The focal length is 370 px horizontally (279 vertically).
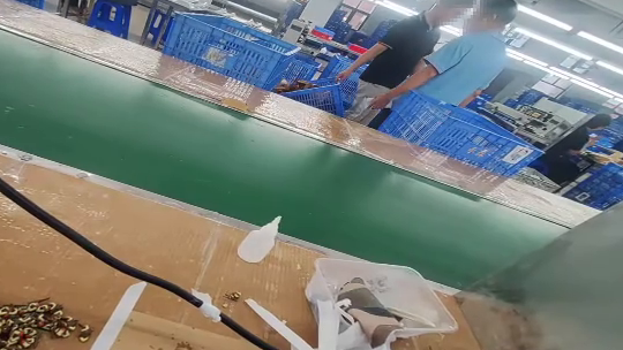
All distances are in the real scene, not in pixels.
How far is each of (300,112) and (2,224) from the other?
1.01 m

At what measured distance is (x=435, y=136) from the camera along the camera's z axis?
5.317 ft

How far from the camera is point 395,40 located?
254.2 cm

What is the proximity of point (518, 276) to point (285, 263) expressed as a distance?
32.1cm

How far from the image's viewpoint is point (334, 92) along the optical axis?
2352 mm

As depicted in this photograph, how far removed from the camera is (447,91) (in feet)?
6.74

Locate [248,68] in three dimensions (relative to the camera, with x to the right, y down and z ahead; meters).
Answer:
(-0.241, -0.518, 1.346)

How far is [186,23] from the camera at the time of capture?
124.7 cm

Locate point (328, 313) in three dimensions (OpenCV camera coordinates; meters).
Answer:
(0.015, 0.185, 0.376)

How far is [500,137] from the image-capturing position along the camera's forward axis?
1682 mm

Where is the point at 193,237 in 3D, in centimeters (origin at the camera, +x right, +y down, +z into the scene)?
(-15.5, 10.8, 45.6)

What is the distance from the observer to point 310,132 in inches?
44.44

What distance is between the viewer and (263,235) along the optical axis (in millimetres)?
445

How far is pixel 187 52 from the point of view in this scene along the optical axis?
129.0 centimetres

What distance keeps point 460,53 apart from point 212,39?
126.9 cm
